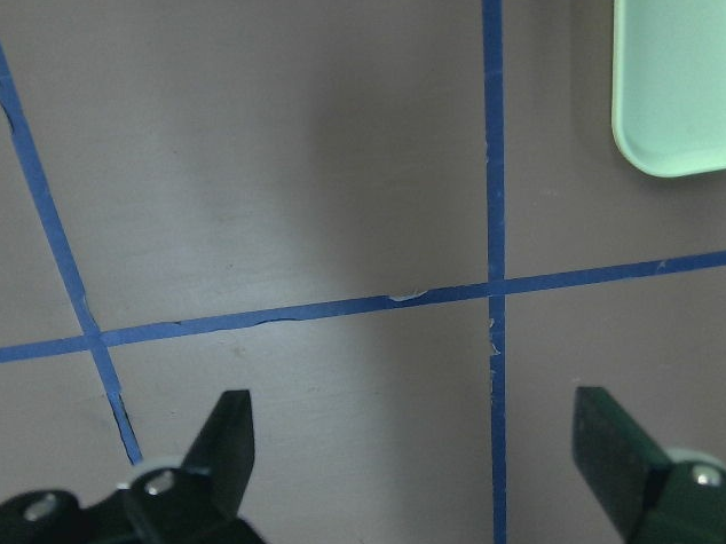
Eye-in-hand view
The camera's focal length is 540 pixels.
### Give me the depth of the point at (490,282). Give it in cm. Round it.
~31 cm

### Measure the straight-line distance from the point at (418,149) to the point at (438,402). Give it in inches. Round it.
~6 in

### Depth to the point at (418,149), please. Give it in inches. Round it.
~11 in

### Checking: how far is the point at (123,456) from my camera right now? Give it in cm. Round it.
~35 cm

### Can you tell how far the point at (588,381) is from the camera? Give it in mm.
~345 mm

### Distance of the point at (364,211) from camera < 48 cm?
yes

